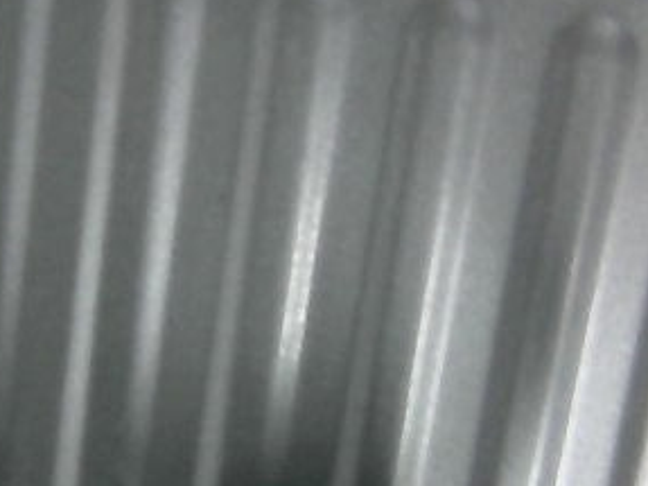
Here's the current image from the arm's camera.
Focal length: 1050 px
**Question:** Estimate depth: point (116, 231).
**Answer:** Roughly 0.146 metres.

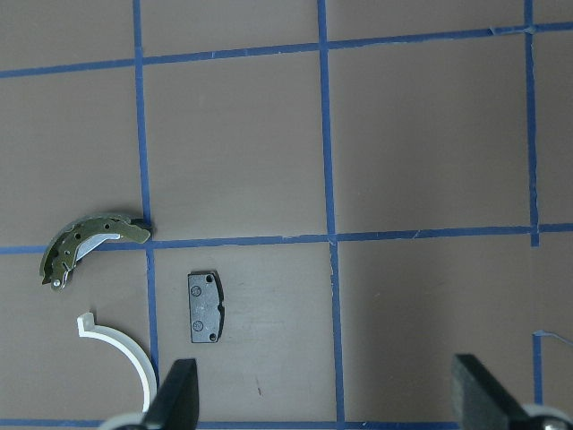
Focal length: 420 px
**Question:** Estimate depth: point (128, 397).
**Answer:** Roughly 0.552 metres.

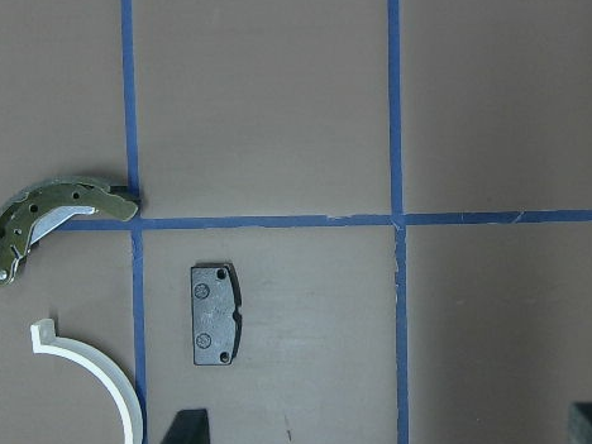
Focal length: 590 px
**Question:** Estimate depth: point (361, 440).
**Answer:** Roughly 0.528 metres.

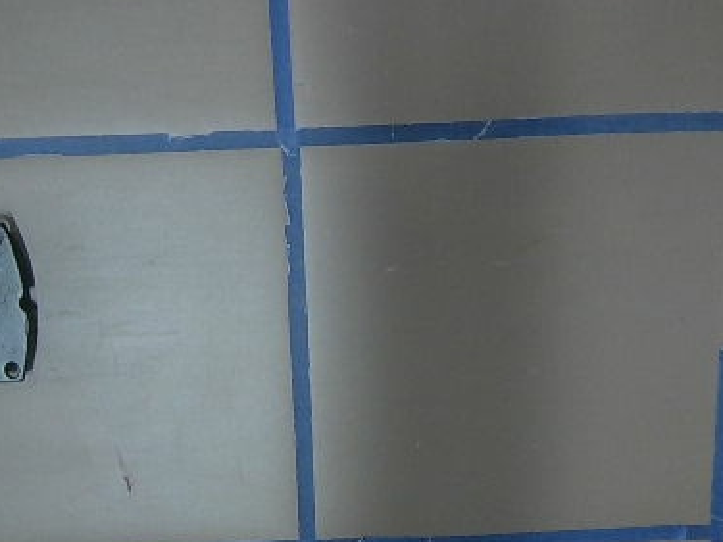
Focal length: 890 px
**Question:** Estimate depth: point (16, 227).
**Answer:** Roughly 0.476 metres.

